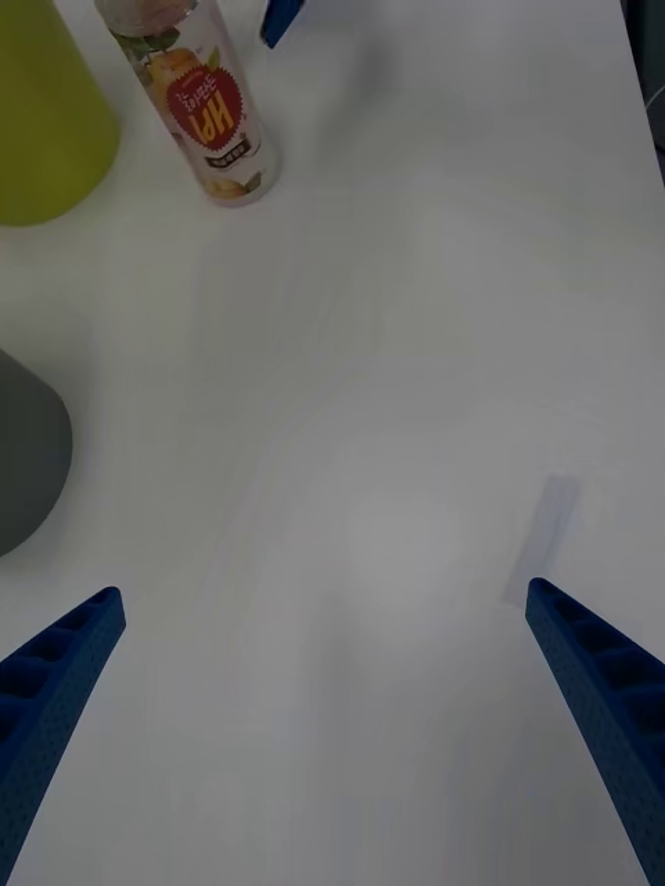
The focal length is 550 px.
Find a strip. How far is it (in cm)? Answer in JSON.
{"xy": [552, 519], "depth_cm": 32.2}
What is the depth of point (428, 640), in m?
0.315
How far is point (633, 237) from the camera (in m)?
0.367
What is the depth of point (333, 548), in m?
0.344
